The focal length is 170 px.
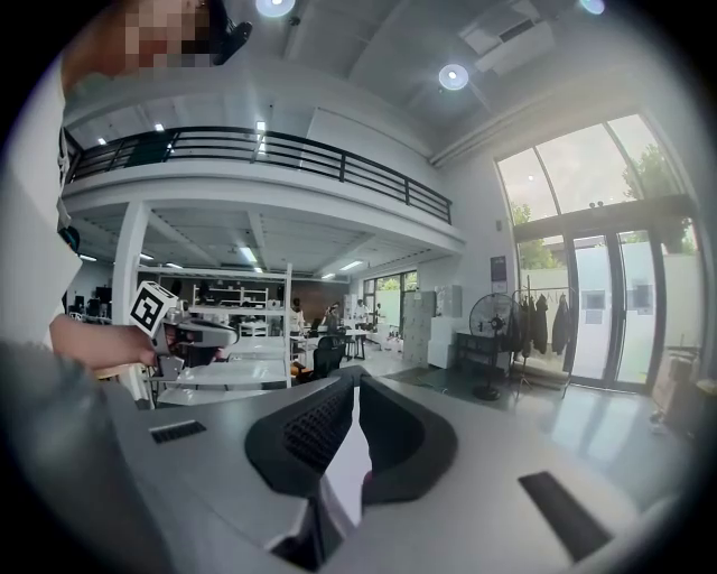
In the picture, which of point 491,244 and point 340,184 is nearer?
point 340,184

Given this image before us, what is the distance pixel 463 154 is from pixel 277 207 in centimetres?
433.2

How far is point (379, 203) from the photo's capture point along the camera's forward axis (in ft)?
7.473

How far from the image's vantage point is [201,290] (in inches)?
73.44

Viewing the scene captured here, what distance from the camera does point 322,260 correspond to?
4887mm

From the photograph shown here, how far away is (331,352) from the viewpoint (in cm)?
211.6

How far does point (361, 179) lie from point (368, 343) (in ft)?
16.415

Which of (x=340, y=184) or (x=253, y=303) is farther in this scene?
(x=253, y=303)

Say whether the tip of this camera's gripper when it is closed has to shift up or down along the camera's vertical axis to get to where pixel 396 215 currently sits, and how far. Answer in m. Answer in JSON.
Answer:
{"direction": "up", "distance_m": 1.268}

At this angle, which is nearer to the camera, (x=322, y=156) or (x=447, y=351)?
(x=322, y=156)

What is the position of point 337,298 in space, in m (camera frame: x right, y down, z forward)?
(-0.617, 0.204, 5.062)

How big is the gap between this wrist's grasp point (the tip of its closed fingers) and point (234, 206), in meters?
2.370

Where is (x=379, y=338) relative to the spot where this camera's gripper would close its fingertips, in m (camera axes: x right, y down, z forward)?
(0.683, 1.418, 5.150)

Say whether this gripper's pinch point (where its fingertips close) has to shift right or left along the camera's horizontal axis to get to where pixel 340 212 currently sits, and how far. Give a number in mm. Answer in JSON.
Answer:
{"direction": "left", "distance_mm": 233}

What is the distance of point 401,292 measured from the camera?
5167 millimetres

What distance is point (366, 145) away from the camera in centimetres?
268.5

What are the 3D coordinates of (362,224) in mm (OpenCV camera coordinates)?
(61, -952, 2279)

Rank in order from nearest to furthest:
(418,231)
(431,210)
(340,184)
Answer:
1. (340,184)
2. (418,231)
3. (431,210)

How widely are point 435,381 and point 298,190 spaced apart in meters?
3.556

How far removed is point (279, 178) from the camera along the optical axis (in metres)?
1.656

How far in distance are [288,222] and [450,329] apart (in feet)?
11.988

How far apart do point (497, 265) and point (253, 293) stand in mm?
6246

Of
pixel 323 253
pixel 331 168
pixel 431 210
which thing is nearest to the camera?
pixel 331 168

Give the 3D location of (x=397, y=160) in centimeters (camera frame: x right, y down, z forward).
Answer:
(83.2, -280.0, 300.8)

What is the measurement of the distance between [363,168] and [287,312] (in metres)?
2.602

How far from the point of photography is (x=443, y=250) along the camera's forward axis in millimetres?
3207

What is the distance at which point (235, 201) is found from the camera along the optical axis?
1.533 m
